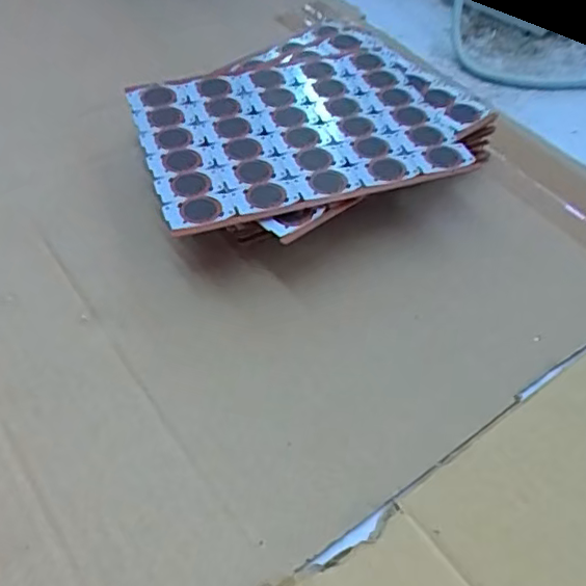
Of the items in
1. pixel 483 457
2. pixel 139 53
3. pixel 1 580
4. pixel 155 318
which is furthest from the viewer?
pixel 139 53

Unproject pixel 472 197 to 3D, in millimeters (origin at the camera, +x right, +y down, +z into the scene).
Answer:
(95, -50, 330)

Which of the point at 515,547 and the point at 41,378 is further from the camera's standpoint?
the point at 41,378

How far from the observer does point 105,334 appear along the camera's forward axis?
0.27 meters

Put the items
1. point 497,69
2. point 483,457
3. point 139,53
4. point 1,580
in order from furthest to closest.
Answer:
1. point 139,53
2. point 497,69
3. point 483,457
4. point 1,580

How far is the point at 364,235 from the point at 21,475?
0.589 ft

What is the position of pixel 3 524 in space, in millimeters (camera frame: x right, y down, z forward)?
(-100, 80, 215)

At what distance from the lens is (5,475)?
0.23m

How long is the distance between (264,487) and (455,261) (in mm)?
140

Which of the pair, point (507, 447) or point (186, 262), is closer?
point (507, 447)

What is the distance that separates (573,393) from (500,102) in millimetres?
226

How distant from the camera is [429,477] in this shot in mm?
233

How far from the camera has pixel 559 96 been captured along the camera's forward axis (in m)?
0.43

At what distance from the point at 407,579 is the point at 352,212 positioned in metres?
0.16

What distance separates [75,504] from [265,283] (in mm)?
123

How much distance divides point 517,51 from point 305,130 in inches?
8.98

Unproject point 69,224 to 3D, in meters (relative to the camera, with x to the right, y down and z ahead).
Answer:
(-0.110, -0.033, 0.306)

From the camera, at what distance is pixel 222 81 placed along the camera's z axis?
332mm

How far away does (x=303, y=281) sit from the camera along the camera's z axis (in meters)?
0.29

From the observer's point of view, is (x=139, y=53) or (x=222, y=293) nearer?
(x=222, y=293)

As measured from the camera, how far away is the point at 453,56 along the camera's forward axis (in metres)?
0.45

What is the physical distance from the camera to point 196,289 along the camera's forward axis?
11.23 inches

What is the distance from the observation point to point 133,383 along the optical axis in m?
0.25
